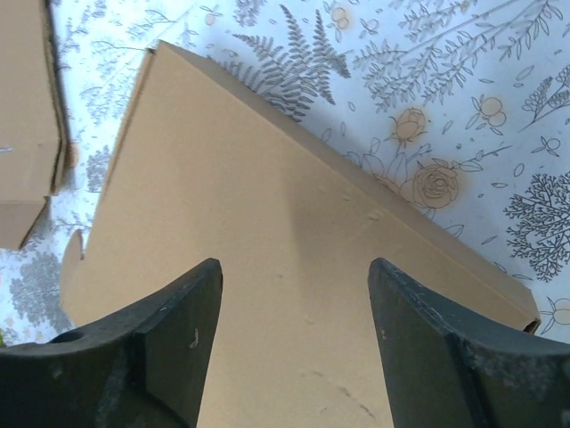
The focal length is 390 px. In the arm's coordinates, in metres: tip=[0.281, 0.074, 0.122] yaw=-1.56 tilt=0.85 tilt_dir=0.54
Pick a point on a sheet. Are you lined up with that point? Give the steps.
Sheet: at (491, 102)
Going straight down, the gripper lands at: (350, 238)
Offset right in the image: about 0.056 m
Offset up in the image: about 0.070 m
Image right, in the arm's axes = (cos(yaw), sin(yaw)) = (cos(-1.56), sin(-1.56)) = (0.011, -1.000)
Image up, in the arm's axes = (-sin(yaw), cos(yaw)) = (1.000, 0.011)
Move = offset right * image right + offset up * image up = 0.056 * (0.011, -1.000) + 0.070 * (1.000, 0.011) = (0.071, -0.055) m
Target = tip + move = (0.281, 0.074) + (0.071, -0.055) = (0.352, 0.019) m
Length of the move = sqrt(0.071^2 + (-0.055)^2) = 0.090 m
Lined up (within 0.02 m)? 0.090 >= 0.02, so no
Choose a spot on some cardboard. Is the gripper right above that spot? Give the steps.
Cardboard: at (231, 189)
Going straight down, the gripper lands at: (350, 238)
Offset right in the image: about -0.073 m
Offset up in the image: about 0.023 m
Image right, in the arm's axes = (cos(yaw), sin(yaw)) = (cos(-1.56), sin(-1.56)) = (0.011, -1.000)
Image up, in the arm's axes = (-sin(yaw), cos(yaw)) = (1.000, 0.011)
Move = offset right * image right + offset up * image up = -0.073 * (0.011, -1.000) + 0.023 * (1.000, 0.011) = (0.022, 0.073) m
Target = tip + move = (0.281, 0.074) + (0.022, 0.073) = (0.303, 0.147) m
Length of the move = sqrt(0.022^2 + 0.073^2) = 0.076 m
Lined up (within 0.02 m)? 0.076 >= 0.02, so no
